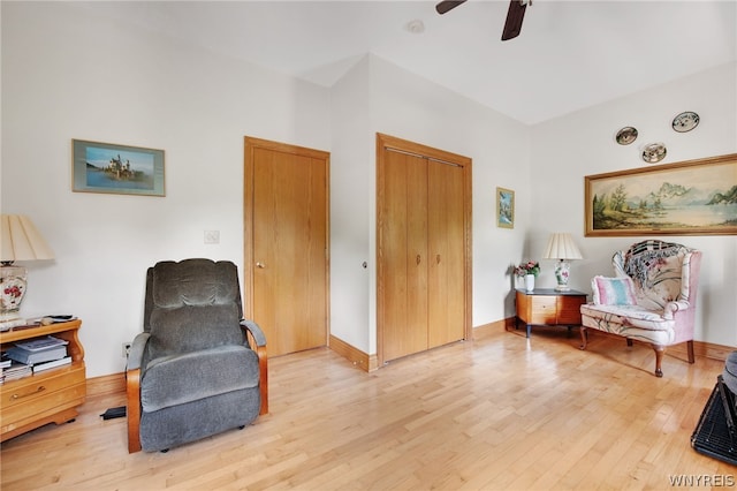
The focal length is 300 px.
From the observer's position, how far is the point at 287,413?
6.66 feet

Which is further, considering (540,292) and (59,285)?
(540,292)

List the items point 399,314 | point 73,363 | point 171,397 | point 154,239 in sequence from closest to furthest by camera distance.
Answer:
point 171,397, point 73,363, point 154,239, point 399,314

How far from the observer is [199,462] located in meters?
1.56

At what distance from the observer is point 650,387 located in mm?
2373

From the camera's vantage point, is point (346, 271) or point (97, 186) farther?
point (346, 271)

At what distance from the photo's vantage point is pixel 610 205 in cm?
358

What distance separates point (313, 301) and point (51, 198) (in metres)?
2.19

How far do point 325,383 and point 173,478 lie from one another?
117 cm

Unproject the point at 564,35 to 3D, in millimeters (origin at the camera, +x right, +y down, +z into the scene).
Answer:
(1609, -1722, 2469)

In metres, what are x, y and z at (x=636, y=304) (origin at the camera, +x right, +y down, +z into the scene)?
(2.80, 0.62, 3.15)

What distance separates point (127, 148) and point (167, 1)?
1.08m

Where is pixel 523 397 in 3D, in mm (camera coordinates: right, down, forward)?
(1147, 1121, 2230)

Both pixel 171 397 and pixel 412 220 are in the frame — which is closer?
pixel 171 397

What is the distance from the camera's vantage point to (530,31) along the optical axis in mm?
2424

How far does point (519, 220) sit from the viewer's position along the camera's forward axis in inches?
165

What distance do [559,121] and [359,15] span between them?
3.19 m

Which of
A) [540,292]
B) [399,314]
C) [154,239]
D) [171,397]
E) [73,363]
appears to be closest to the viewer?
[171,397]

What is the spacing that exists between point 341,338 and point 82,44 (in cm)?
314

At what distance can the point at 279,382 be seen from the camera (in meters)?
2.49

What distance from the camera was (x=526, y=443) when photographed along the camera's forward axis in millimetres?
1715

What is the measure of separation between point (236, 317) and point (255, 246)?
0.88 m

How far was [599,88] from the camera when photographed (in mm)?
3324
